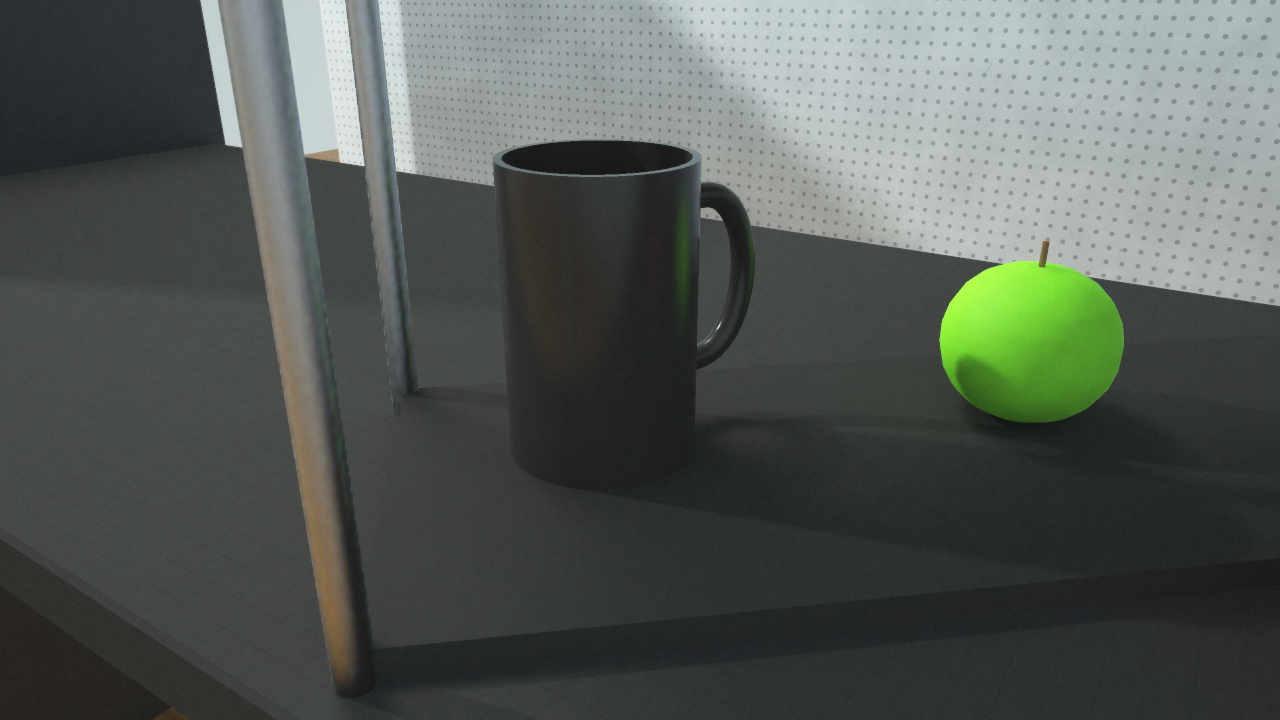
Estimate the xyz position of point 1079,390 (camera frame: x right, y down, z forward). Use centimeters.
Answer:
(16.6, 1.2, 34.4)

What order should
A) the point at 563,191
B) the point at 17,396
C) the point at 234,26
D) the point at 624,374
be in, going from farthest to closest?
the point at 17,396 → the point at 624,374 → the point at 563,191 → the point at 234,26

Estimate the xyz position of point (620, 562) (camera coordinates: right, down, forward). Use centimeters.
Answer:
(-0.6, 6.3, 28.5)

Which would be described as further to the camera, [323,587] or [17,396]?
[17,396]

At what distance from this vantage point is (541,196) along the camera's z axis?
28.8 cm

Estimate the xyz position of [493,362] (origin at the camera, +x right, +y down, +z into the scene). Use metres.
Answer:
(-0.074, 0.001, 0.460)

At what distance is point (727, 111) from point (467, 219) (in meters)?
0.312

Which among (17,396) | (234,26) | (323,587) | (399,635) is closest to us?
(234,26)

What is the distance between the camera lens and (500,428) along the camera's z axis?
369 millimetres

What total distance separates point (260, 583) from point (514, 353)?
0.111 metres

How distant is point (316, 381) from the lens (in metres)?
0.211

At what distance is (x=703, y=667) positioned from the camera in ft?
0.842

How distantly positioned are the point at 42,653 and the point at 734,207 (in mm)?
1058

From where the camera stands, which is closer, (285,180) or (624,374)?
(285,180)

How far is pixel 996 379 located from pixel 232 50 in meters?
0.283

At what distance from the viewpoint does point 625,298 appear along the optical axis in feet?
0.979

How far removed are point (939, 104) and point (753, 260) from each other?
0.509 meters

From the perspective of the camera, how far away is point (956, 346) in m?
0.362

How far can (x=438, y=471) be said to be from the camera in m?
0.337

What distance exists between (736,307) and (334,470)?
0.634 feet

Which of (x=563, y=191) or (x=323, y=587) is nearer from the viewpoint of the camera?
(x=323, y=587)

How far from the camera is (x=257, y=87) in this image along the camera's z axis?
0.605 ft

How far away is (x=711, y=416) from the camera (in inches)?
14.94
